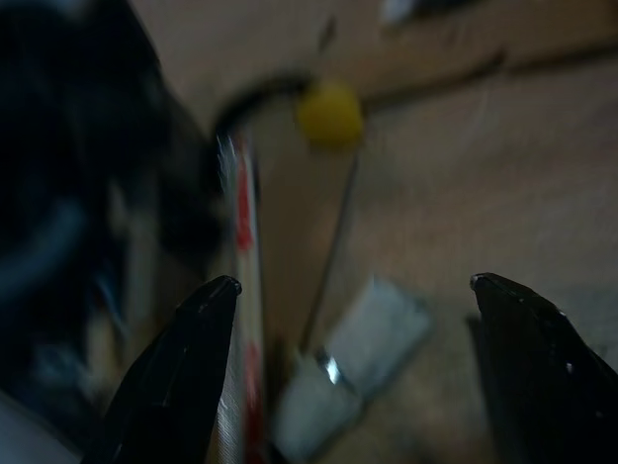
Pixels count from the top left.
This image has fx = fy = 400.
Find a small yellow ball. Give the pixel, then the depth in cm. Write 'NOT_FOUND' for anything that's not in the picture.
(330, 113), 18.3 centimeters

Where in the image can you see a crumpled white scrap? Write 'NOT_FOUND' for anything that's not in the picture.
(355, 367)

